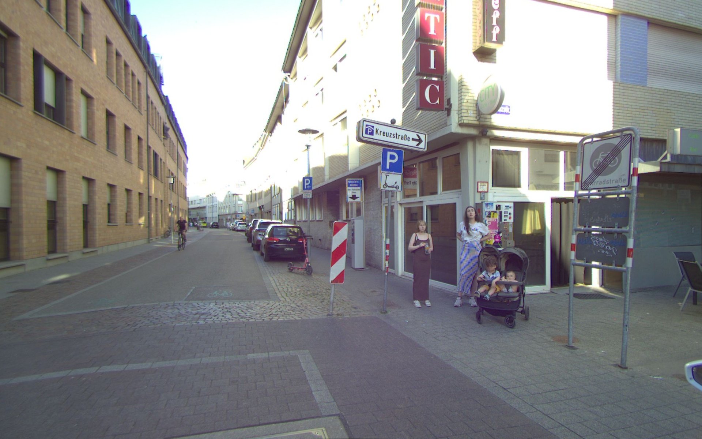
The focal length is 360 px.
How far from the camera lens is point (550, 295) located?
23.3 feet

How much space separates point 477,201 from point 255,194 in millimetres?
59138

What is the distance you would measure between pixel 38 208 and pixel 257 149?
151 ft

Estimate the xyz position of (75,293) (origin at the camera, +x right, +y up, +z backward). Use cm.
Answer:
(-597, -146, -771)

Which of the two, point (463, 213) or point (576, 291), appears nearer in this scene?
point (463, 213)

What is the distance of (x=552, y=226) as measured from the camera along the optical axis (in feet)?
26.8

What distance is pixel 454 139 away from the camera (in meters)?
7.49

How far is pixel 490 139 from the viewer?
24.1ft

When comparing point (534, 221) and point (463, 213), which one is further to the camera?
point (534, 221)

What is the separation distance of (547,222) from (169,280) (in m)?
8.88

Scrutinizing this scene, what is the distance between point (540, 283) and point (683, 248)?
3.89 metres

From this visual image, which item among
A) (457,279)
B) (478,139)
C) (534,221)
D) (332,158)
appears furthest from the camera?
(332,158)

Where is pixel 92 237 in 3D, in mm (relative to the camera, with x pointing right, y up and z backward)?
(-12549, -733, -17316)

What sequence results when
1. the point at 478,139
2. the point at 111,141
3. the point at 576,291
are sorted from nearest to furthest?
the point at 478,139 → the point at 576,291 → the point at 111,141

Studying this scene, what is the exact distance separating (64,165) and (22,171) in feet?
9.78

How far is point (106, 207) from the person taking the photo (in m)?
20.0

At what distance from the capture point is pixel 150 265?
473 inches

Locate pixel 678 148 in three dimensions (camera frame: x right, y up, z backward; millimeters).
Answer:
(6540, 1427, -7257)

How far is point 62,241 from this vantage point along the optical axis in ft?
47.4

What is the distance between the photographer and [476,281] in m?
5.80

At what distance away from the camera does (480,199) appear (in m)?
6.79

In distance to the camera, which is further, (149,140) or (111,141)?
(149,140)

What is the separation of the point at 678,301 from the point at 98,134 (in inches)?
892
